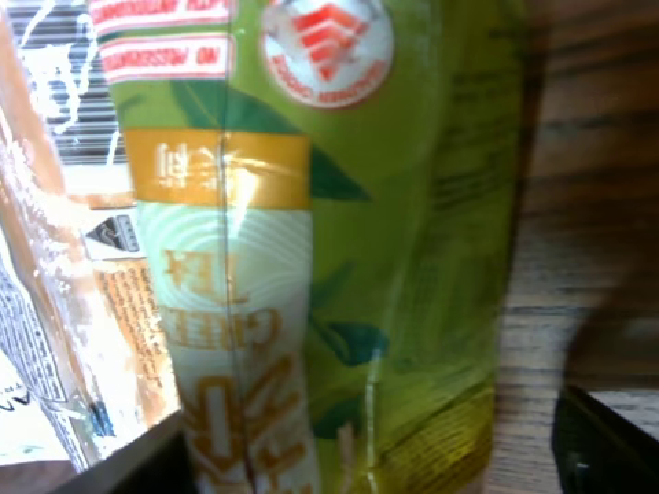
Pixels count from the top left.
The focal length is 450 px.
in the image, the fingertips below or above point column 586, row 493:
Above.
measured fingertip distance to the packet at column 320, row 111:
2.6 inches.
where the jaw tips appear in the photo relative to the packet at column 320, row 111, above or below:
Below.
